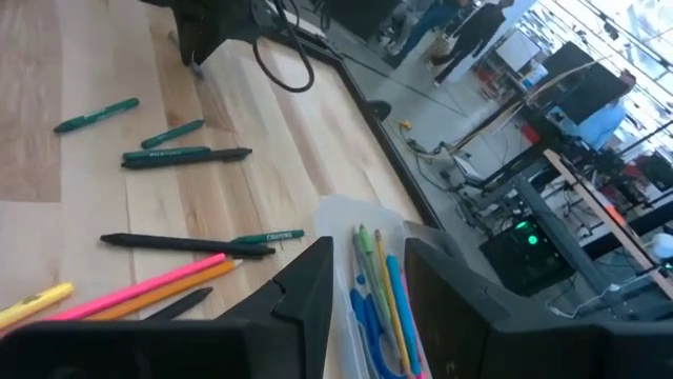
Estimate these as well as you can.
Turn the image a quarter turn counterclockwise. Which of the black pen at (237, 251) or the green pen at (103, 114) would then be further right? the black pen
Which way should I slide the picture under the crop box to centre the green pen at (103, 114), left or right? right
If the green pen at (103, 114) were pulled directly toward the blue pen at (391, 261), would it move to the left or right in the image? right
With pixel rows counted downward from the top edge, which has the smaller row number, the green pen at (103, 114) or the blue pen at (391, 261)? the green pen
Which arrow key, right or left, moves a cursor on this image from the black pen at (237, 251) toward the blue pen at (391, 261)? right
